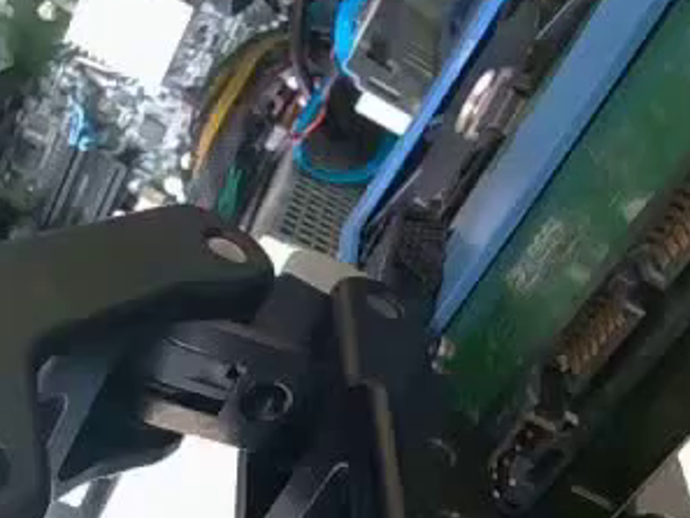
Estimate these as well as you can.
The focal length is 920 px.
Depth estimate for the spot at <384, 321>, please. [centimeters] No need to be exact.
approx. 11 centimeters
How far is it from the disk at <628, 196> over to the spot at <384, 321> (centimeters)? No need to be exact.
approx. 3 centimeters
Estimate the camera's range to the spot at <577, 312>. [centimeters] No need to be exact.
approx. 10 centimeters
